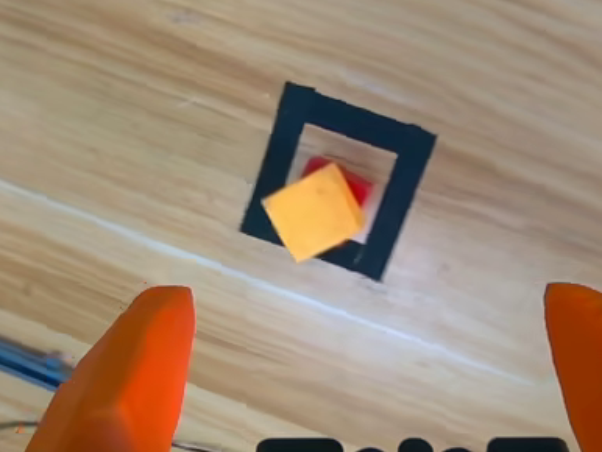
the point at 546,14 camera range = 36.3 centimeters
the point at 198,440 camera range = 44.6 centimeters
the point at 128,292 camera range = 44.1 centimeters
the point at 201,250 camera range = 42.5 centimeters
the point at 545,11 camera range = 36.3 centimeters
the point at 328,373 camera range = 42.0 centimeters
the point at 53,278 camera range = 45.0 centimeters
